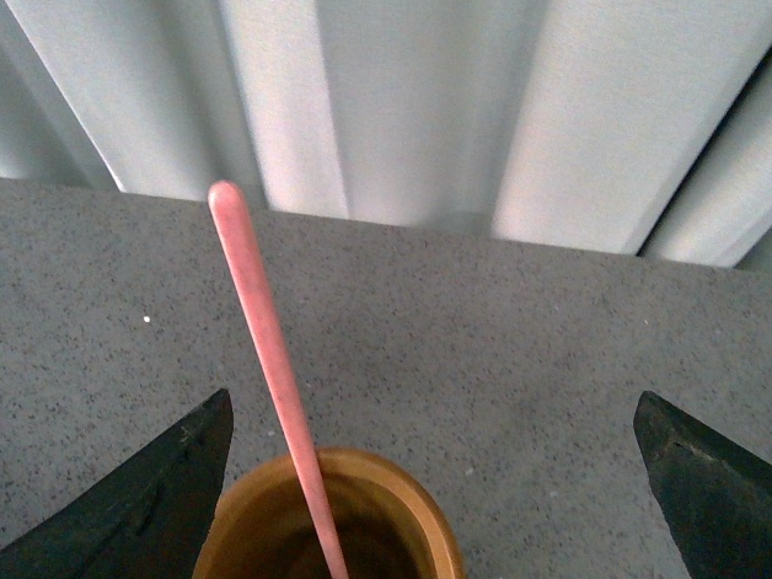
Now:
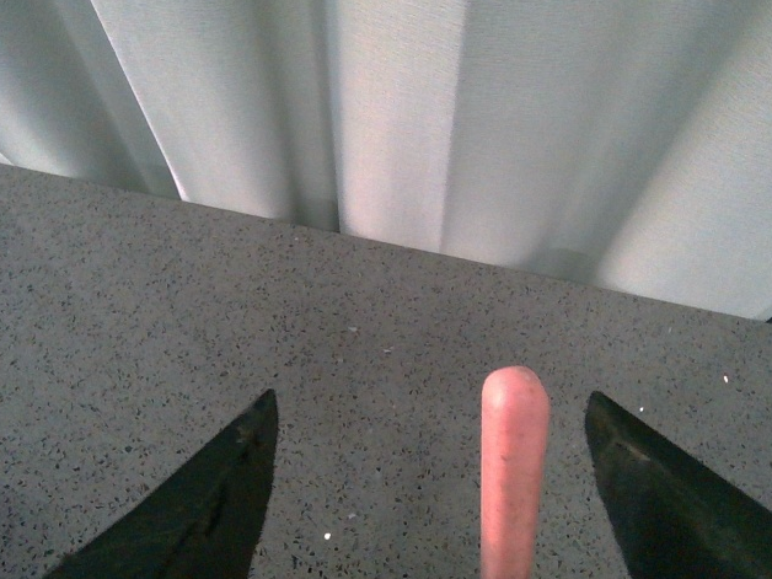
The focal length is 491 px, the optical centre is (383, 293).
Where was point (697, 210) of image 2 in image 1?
[546, 158]
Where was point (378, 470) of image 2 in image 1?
hidden
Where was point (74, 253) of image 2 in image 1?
[22, 243]
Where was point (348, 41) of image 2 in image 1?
[236, 35]
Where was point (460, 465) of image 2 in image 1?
[363, 387]
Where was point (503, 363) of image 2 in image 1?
[402, 304]
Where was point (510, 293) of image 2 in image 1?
[411, 247]
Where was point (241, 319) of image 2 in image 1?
[174, 285]
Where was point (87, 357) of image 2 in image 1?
[38, 327]
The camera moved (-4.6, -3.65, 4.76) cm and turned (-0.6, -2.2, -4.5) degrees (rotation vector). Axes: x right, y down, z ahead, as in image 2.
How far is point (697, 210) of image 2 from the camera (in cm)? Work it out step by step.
In image 1: (546, 158)
Lens distortion: small
Without the rotation = (546, 158) rotated by (0.6, 2.2, 4.5) degrees = (578, 165)
Parallax in x = 578 - 697 = -119 px
Pixels from centre = 578 - 383 = 195 px
Depth = (focal length × move right - pixels from centre × move ahead) / parallax = (491 × (-4.6) - 195 × 4.76) / (-119) = (-2258.6 - 928.2) / (-119) = -3186.8 / (-119) = 26.8 cm
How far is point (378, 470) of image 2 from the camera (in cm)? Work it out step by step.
In image 1: hidden, so can't triangulate
Depth ≈ 25.8 cm
